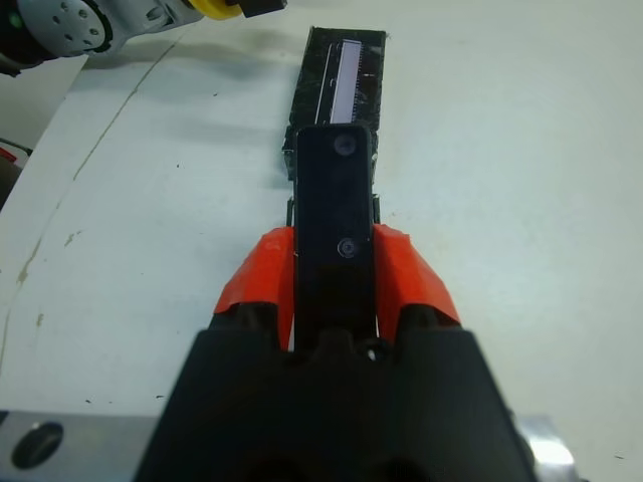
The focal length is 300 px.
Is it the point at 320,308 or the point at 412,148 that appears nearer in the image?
the point at 320,308

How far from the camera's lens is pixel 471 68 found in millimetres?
220

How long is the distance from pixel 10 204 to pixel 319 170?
217mm

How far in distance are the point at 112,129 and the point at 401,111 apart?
0.205m

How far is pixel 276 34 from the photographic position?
0.811 feet

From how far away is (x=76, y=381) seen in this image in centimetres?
14.5

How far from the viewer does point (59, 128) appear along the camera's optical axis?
0.213 m

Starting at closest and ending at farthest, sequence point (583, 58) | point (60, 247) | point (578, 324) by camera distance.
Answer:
point (578, 324) → point (60, 247) → point (583, 58)

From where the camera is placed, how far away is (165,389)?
143mm

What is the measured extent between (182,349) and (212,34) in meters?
0.258

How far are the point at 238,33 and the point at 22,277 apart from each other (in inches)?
9.38

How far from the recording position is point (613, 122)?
7.68 inches

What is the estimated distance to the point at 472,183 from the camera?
0.598 ft

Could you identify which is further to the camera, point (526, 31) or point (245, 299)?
point (526, 31)

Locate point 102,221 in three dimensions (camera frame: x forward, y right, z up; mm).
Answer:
(180, -138, 23)

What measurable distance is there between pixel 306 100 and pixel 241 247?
96mm

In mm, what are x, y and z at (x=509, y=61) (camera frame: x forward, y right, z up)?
(221, 133, 148)

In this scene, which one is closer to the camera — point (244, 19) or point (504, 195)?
point (504, 195)

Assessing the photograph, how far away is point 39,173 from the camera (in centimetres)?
19.7

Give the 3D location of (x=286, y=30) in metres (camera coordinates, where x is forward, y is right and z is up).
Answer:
(0.249, -0.037, 0.192)

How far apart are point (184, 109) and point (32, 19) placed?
11.5 cm

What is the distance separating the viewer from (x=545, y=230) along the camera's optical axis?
0.551 ft

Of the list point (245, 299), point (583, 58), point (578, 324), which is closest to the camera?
point (245, 299)
